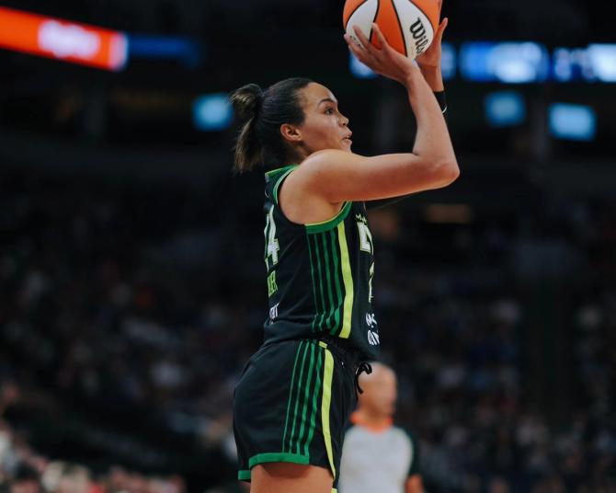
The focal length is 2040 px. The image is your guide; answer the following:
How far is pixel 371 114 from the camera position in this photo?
42344 mm

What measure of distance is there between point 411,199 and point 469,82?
11.6 ft

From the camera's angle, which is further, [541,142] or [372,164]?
[541,142]

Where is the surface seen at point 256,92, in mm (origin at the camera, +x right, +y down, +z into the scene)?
(-200, -594, 7879)

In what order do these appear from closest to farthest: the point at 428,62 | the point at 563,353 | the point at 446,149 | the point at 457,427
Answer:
the point at 446,149, the point at 428,62, the point at 457,427, the point at 563,353

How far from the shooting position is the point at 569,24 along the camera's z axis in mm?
39906

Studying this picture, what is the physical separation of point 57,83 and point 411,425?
13.7 metres

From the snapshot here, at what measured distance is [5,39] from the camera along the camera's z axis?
3591 centimetres

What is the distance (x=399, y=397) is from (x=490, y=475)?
4809mm

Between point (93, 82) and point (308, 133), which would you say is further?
point (93, 82)

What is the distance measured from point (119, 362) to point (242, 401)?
27.2 m

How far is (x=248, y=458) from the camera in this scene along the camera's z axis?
7.13 meters

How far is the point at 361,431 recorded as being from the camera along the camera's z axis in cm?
1260

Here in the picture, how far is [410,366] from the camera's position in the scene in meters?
36.9

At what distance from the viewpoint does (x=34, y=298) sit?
117 feet

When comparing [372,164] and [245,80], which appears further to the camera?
[245,80]

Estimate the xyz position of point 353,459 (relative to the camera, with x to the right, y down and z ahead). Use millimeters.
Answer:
(275, 1285, 12336)

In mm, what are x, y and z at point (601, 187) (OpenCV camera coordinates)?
(6386, -1289, 44437)

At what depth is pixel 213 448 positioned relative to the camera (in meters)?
27.6

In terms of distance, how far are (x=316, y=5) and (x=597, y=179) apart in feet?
24.9

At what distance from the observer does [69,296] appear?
36969 millimetres

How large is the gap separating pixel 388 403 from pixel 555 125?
3043 cm

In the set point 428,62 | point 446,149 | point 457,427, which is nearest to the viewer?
point 446,149
